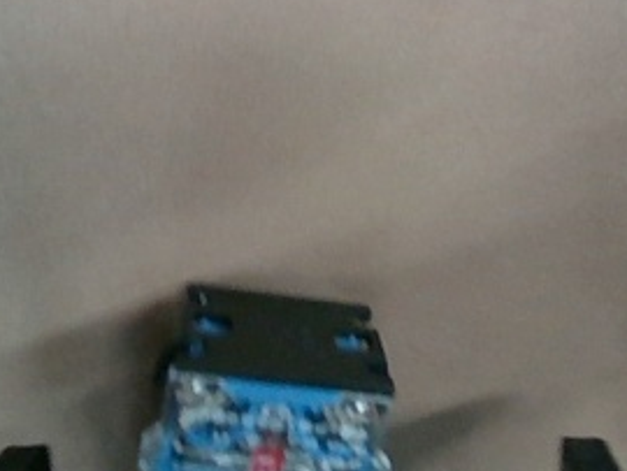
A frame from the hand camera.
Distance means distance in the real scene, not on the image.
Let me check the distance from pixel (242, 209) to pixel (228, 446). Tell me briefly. Close to 3.8 centimetres.
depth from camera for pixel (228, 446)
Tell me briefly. 13.7 centimetres, roughly.
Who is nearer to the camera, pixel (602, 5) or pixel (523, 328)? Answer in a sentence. Pretty sure it's pixel (602, 5).
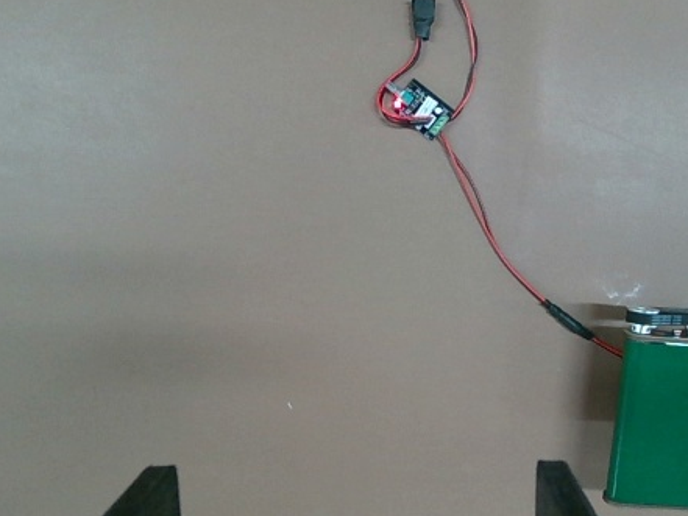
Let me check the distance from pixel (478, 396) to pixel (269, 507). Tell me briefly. Close to 23.4 centimetres.
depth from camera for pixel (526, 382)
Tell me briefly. 58.3 centimetres, roughly.
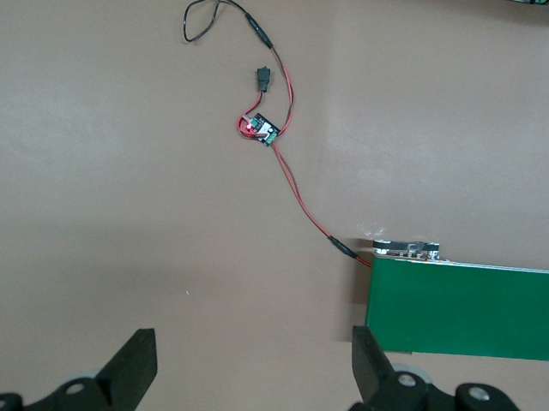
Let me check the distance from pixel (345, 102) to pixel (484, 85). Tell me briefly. Close to 25.0 centimetres.
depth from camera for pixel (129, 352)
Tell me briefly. 12.6 centimetres, roughly.
